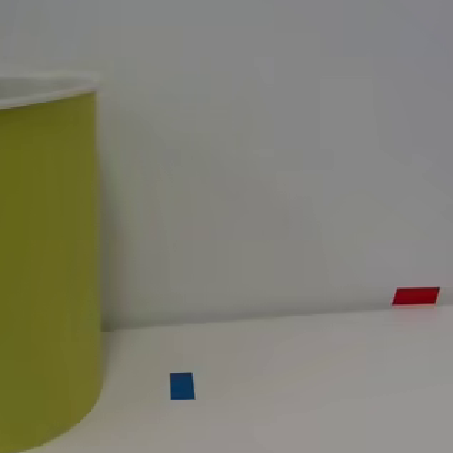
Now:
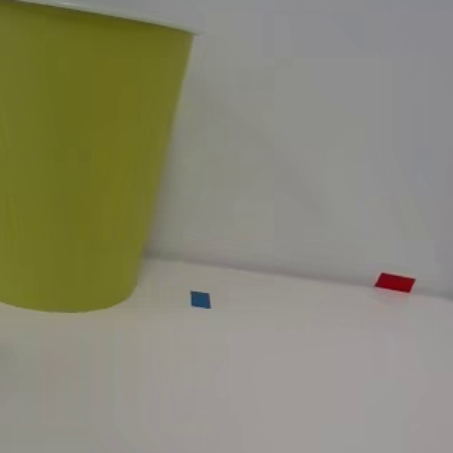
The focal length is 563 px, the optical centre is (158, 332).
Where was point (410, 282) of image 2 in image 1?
[434, 291]
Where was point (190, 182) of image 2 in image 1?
[149, 235]
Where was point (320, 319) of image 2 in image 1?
[332, 379]
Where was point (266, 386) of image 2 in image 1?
out of view
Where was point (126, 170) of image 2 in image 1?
[47, 281]
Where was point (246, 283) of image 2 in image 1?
[237, 341]
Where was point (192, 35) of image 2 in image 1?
[92, 94]
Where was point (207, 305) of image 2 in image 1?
[192, 391]
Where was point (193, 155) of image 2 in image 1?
[145, 204]
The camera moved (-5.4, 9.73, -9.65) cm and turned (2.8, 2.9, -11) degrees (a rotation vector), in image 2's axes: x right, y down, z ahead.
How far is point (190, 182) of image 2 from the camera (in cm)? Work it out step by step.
In image 1: (149, 235)
Lens distortion: small
Without the rotation = (149, 235) rotated by (-2.8, -2.9, 11) degrees = (137, 260)
Disparity in y = 260 − 182 = 78 px
Pixels from centre = 260 − 332 = -72 px
Depth = (focal length × move down − pixels from centre × move ahead) / disparity = (563 × 9.73 − (-72) × (-9.65)) / 78 = (5477.99 − 694.8) / 78 = 4783.19 / 78 = 61.3 cm
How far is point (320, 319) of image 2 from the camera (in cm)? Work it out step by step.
In image 1: (332, 379)
Lens distortion: small
Without the rotation = (332, 379) rotated by (-2.8, -2.9, 11) degrees = (288, 435)
Disparity in y = 435 − 319 = 116 px
Pixels from centre = 435 − 332 = 103 px
Depth = (focal length × move down − pixels from centre × move ahead) / disparity = (563 × 9.73 − 103 × (-9.65)) / 116 = (5477.99 − (-993.95)) / 116 = 6471.94 / 116 = 55.8 cm
